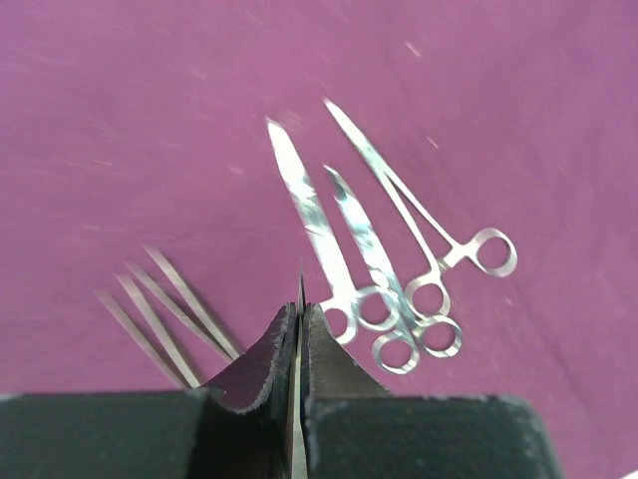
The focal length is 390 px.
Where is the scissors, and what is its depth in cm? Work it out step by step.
Pixel: (346, 299)
Edge pixels: (279, 124), (370, 330)
Size in pixels = √((370 - 279)² + (330 - 124)²) = 225 px
Actual size ≈ 13.1 cm
Distance from the camera = focal length · actual size / size in pixels = 390 · 13.1 / 225 = 22.7 cm
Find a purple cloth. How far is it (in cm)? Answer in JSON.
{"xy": [499, 104], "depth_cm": 20.7}
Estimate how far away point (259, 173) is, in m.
0.214
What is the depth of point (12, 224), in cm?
21.8
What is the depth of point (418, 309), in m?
0.236
